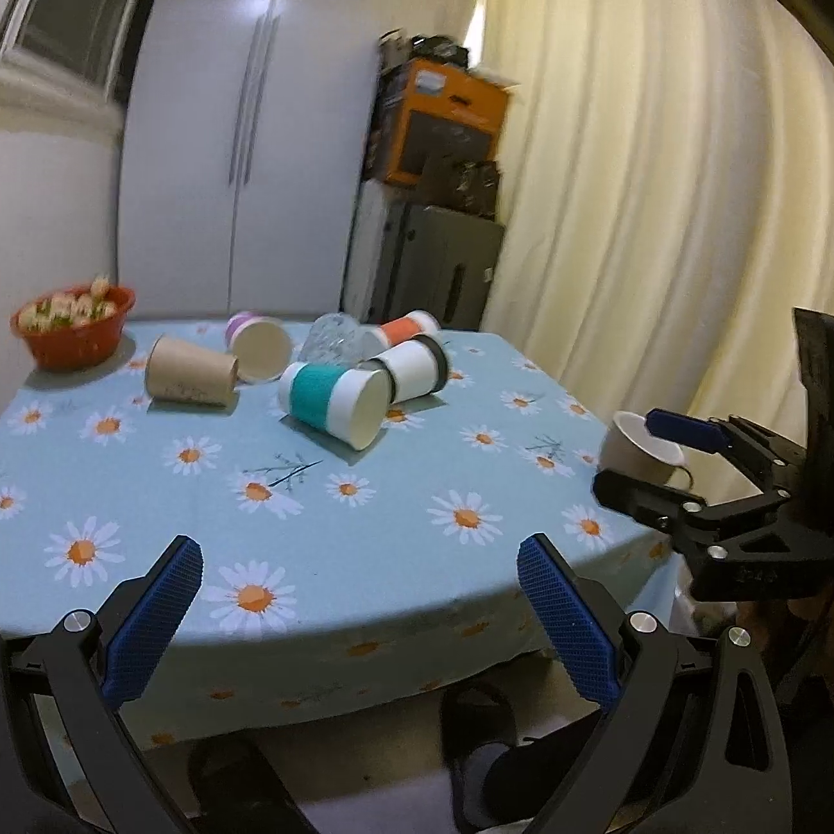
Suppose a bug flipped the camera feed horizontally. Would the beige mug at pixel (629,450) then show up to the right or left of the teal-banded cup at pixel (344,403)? Left
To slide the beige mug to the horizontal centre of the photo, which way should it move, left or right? Left
